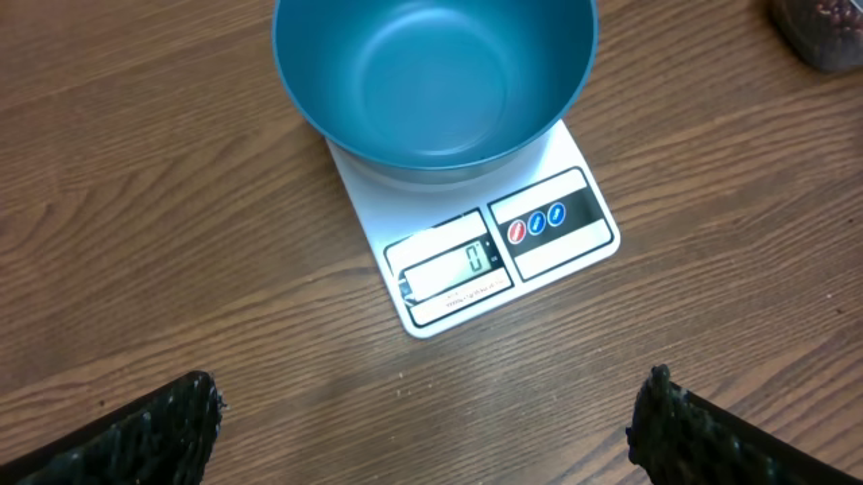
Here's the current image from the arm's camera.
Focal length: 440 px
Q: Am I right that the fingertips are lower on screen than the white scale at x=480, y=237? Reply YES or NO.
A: YES
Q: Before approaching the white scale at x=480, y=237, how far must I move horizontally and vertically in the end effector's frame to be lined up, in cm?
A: 3.1 centimetres to the right and 4.8 centimetres down
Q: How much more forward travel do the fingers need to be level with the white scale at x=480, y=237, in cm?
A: about 18.3 centimetres
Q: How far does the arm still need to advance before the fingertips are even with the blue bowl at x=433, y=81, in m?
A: about 0.231 metres
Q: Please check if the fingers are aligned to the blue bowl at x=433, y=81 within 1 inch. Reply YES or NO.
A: NO
